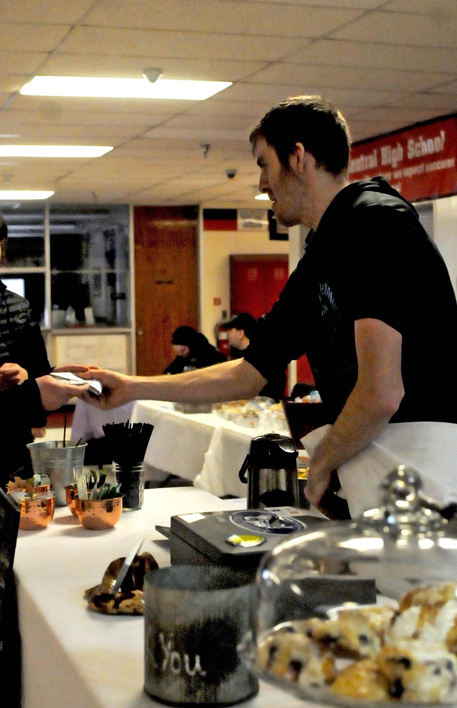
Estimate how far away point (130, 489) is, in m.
2.049
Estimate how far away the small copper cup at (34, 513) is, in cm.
184.0
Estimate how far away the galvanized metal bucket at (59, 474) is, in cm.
203.5
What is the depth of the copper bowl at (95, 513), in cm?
182.4
